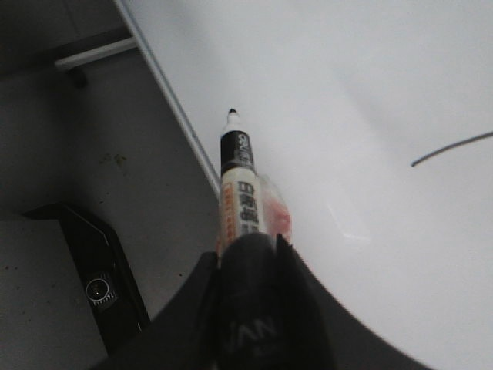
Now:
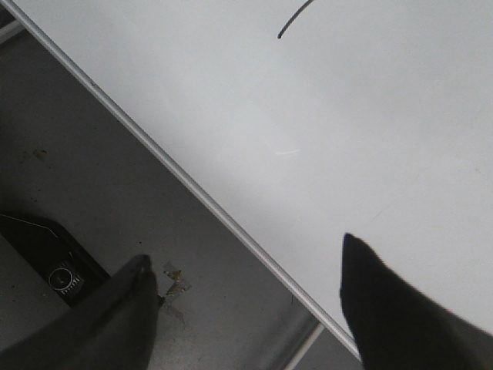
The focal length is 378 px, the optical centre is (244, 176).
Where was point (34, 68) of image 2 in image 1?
[142, 81]
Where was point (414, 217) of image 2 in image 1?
out of view
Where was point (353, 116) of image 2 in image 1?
[475, 280]
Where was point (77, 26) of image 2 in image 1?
[199, 79]
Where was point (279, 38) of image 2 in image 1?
[412, 166]
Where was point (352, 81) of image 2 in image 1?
[487, 244]
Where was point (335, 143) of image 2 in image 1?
[442, 300]
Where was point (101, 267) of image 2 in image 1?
[136, 287]
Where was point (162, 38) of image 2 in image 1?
[279, 119]
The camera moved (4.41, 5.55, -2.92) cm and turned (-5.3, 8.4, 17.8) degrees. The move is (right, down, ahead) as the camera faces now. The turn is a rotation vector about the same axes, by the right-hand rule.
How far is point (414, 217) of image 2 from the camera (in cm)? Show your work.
In image 1: out of view, so can't triangulate
Estimated depth ≈ 36.1 cm
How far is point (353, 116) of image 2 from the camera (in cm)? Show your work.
In image 1: (475, 280)
Lens distortion: small
Corrected for the turn = (475, 280) rotated by (5.3, -8.4, -17.8) degrees = (416, 177)
Disparity in x = 416 - 353 = 63 px
Pixels from centre = 416 - 244 = 172 px
Depth = (focal length * move right - pixels from centre * move ahead) / disparity = (378 * 4.41 - 172 * (-2.92)) / 63 = (1666.98 - (-502.24)) / 63 = 2169.22 / 63 = 34.4 cm
